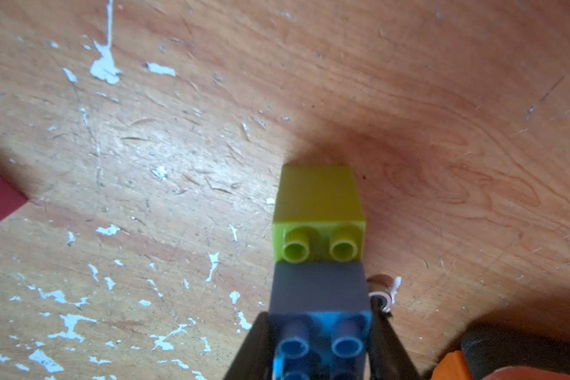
need to line up on the lime plastic brick located at (x=319, y=222), how much each way
Answer in cm. Answer in a sentence. The move is 0.2 centimetres to the left and 3.1 centimetres up.
How much approach distance remains between the fingertips and the lime plastic brick located at (x=319, y=222)? Answer in cm. Tell me briefly. Roughly 1.3 centimetres ahead of the tips.
